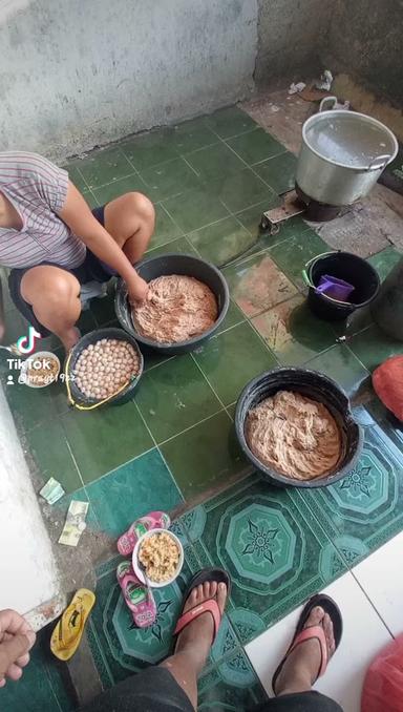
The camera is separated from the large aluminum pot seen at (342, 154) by 2.021 meters.
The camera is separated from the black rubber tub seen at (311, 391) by 1.710 meters.
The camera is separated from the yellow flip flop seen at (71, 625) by 1.473 meters.
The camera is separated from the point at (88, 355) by 1.793 meters.
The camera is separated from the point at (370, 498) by 1.650 meters.
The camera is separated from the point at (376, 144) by 2.038 meters.
